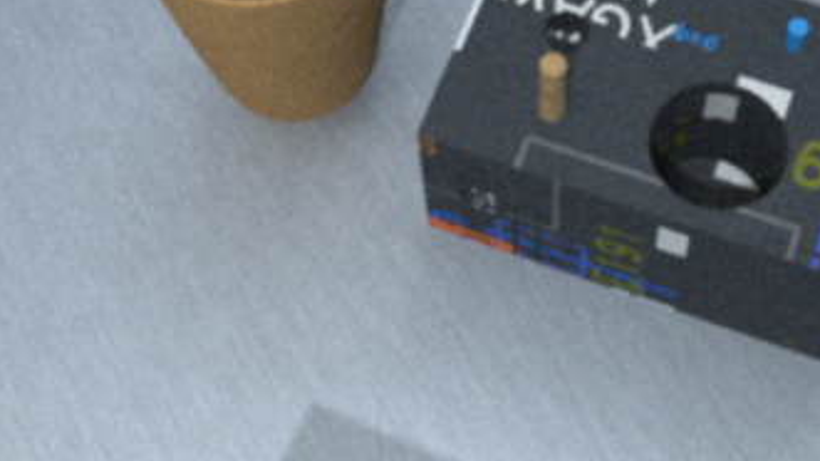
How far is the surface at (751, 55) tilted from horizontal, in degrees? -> 0
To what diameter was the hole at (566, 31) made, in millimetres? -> 11
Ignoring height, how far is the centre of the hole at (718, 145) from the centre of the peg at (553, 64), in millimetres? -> 41
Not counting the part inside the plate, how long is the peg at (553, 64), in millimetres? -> 24
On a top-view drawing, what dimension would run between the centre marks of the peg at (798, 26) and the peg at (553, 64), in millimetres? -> 62
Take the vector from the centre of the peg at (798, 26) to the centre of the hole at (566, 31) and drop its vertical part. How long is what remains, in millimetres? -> 56
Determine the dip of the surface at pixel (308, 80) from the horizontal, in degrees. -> 82
